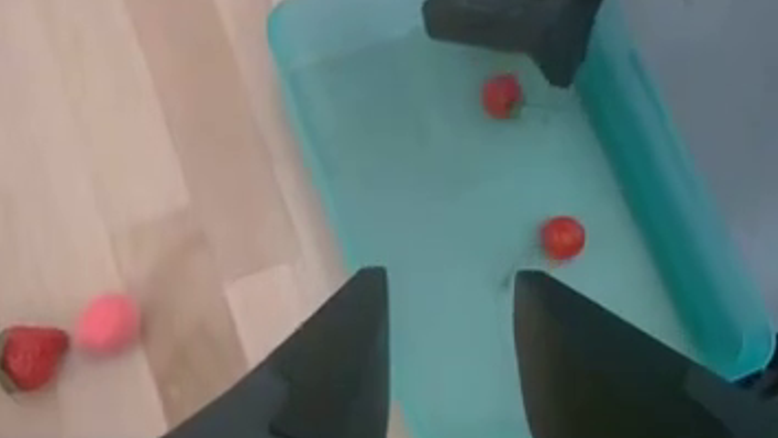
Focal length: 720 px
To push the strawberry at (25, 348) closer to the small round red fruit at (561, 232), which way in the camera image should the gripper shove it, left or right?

Right.

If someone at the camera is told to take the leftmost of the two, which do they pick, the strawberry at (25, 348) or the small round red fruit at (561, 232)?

The strawberry.

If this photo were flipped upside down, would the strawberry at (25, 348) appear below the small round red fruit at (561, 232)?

No.

